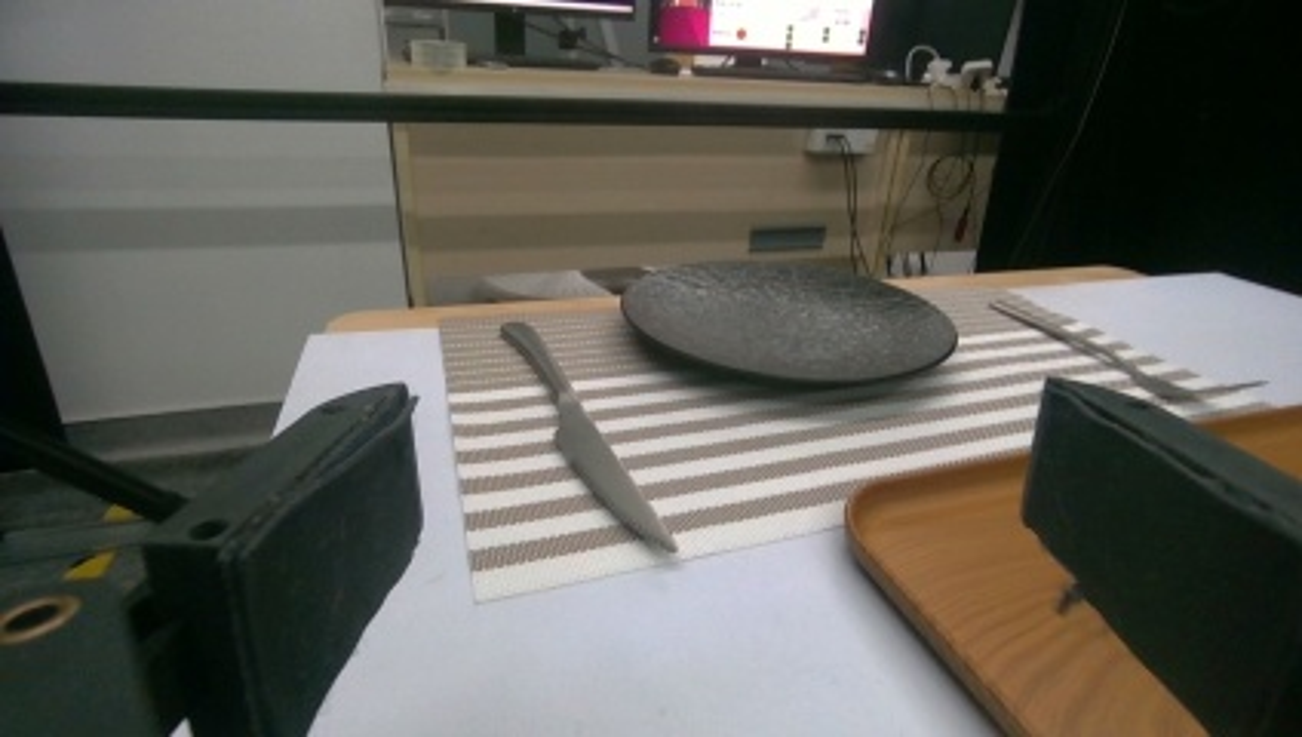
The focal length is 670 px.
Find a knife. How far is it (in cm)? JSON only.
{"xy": [581, 443], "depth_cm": 30.1}
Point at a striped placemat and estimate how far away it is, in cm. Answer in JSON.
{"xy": [747, 456], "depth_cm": 30.5}
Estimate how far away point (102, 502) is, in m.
1.201
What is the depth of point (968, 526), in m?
0.260
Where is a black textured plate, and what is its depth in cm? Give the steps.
Location: (803, 323)
Endpoints: (624, 311), (957, 334)
Size in the image = √((957 - 624)² + (334 - 311)²) = 334 px
Actual size ≈ 20.0 cm
Distance = focal length × actual size / size in the image = 670 × 20.0 / 334 = 40.1 cm
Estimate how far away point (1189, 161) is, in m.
1.343
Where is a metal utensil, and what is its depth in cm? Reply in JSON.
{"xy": [1156, 385], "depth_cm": 39.8}
